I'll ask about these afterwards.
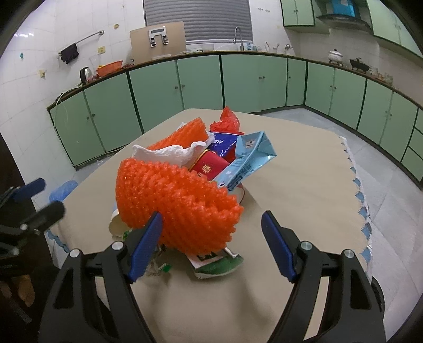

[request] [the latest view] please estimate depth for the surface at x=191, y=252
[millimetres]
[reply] The camera is 128 mm from the surface at x=191, y=252.
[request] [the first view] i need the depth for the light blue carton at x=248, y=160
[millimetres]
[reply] Somewhere near 174 mm.
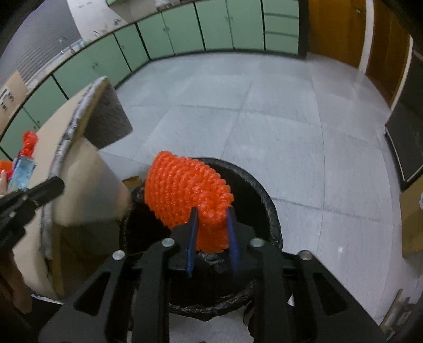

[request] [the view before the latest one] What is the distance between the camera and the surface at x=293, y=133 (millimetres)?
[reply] It's 371 mm away.
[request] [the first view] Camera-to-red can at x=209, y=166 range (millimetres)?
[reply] Its depth is about 222 mm.
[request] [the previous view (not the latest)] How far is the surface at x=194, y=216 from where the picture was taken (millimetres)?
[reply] The surface at x=194, y=216 sits about 112 mm away.
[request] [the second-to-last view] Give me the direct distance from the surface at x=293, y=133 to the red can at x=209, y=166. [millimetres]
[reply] Close to 275 mm.
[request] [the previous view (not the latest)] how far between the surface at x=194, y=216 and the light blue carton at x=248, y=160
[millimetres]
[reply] Around 92 mm, point to point.
